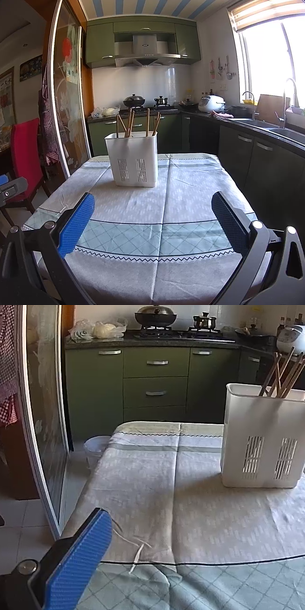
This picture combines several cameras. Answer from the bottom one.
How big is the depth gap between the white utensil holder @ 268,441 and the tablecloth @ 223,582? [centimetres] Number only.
10.0
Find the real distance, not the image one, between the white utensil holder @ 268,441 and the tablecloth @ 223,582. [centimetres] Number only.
21.6
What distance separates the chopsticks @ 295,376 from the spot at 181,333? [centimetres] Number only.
172.6
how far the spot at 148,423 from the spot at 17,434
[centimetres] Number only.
96.2
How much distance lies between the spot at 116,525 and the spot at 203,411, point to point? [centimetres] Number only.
178.8
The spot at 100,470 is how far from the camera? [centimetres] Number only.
47.0
